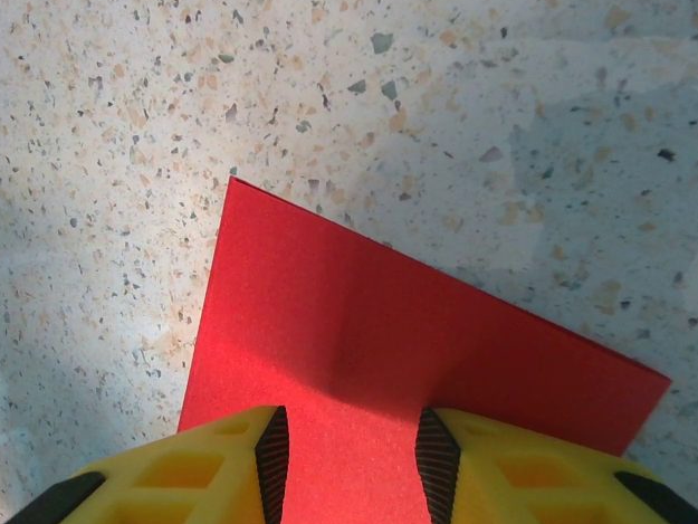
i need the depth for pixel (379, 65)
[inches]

3.3 in

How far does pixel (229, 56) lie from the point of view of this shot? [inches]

3.8 in

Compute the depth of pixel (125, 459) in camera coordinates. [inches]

2.6 in

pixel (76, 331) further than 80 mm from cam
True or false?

true

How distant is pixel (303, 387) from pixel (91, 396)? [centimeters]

9.0 cm

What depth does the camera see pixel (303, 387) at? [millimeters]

105 mm

